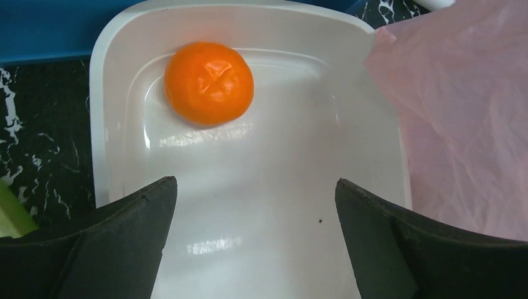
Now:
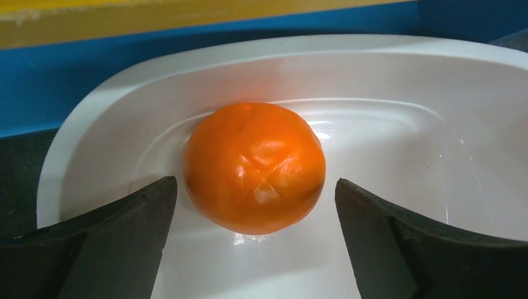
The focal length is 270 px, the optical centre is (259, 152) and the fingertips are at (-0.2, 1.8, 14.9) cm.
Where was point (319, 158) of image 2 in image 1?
[250, 78]
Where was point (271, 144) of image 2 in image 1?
[220, 61]
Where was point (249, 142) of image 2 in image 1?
[206, 58]
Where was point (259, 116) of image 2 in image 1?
[213, 47]
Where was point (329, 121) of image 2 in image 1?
[260, 66]
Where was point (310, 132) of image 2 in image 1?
[245, 63]
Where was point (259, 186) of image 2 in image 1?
[211, 83]
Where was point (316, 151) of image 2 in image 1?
[248, 73]
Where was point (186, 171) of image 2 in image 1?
[165, 88]
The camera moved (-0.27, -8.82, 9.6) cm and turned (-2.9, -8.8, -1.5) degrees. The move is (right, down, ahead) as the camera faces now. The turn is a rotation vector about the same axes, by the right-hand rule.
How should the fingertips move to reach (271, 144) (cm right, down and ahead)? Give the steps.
Same point in image 1: (220, 61)
Lens distortion: small
Without the rotation = (220, 61) rotated by (2.9, 8.8, 1.5) degrees = (264, 46)
Parallax in y = 46 - 144 = -98 px
Pixels from centre = 46 - 152 = -106 px
Depth = (focal length × move down - pixels from centre × move ahead) / parallax = (270 × (-8.82) - (-106) × 9.6) / (-98) = (-2381.4 - (-1017.6)) / (-98) = -1363.8 / (-98) = 13.9 cm
Right of the camera = (x - centre x) × depth / focal length = (271 - 259) × 13.9 / 270 = 0.6 cm
Down from the camera = (y - centre y) × depth / focal length = (144 - 152) × 13.9 / 270 = -0.4 cm
Offset = (right, down, depth) - fingertips = (0.6, -0.4, 13.9) - (-0.2, 1.8, 14.9) = (0.8, -2.2, -1.0) cm
Would the fingertips close on that exact spot? no
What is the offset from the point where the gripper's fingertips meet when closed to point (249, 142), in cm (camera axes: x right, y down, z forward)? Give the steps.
Same point in image 1: (206, 58)
Lens distortion: small
Without the rotation = (206, 58) rotated by (2.9, 8.8, 1.5) degrees = (250, 43)
Parallax in y = 43 - 142 = -99 px
Pixels from centre = 43 - 152 = -109 px
Depth = (focal length × move down - pixels from centre × move ahead) / parallax = (270 × (-8.82) - (-109) × 9.6) / (-99) = (-2381.4 - (-1046.4)) / (-99) = -1335 / (-99) = 13.5 cm
Right of the camera = (x - centre x) × depth / focal length = (249 - 259) × 13.5 / 270 = -0.5 cm
Down from the camera = (y - centre y) × depth / focal length = (142 - 152) × 13.5 / 270 = -0.5 cm
Offset = (right, down, depth) - fingertips = (-0.5, -0.5, 13.5) - (-0.2, 1.8, 14.9) = (-0.3, -2.3, -1.4) cm
Would the fingertips close on that exact spot? no
